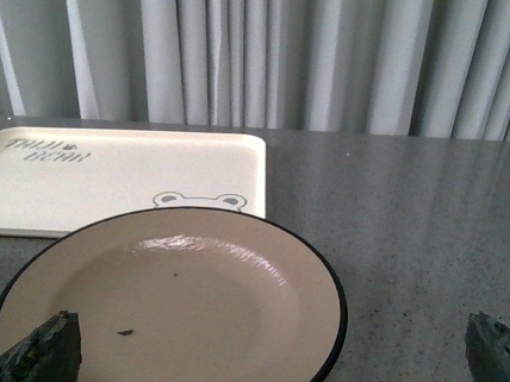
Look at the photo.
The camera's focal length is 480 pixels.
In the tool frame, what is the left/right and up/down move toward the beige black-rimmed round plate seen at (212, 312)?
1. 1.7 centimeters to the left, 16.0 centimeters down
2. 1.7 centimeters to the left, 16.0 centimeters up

1

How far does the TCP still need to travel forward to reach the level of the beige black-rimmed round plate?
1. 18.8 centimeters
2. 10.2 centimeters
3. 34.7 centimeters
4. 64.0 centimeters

1

